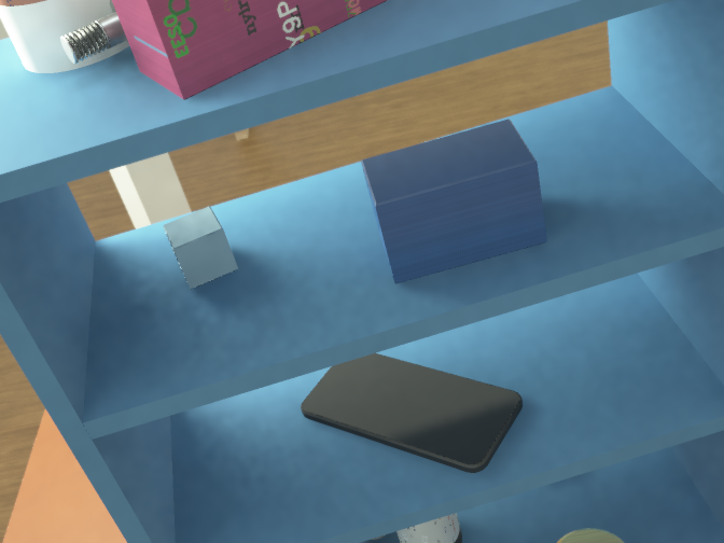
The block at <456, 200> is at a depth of 20.8 in.
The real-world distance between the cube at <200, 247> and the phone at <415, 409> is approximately 8.1 in.
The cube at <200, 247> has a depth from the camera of 23.1 in.
